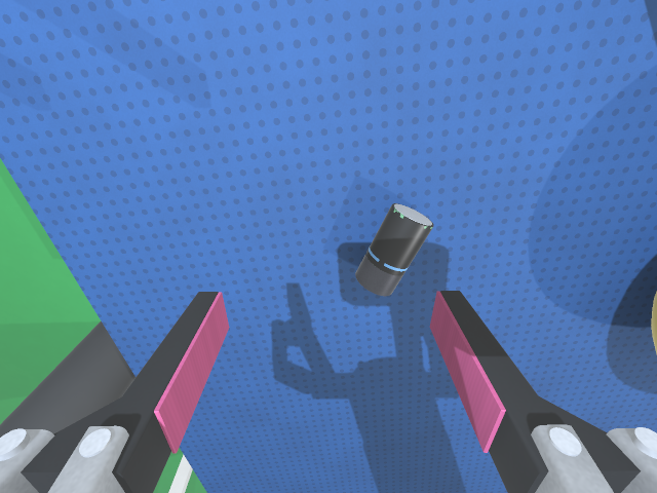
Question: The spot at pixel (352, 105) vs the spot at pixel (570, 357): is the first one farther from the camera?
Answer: no

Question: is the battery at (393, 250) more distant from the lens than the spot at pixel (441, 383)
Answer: no

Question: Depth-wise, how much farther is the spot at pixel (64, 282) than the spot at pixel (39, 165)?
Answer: 45.4 inches

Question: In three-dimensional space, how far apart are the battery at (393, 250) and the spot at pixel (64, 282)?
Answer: 66.3 inches

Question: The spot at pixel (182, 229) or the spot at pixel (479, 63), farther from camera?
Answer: the spot at pixel (182, 229)

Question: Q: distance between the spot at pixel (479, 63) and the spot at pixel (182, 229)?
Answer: 7.3 inches

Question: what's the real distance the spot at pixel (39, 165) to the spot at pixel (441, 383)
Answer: 12.5 inches

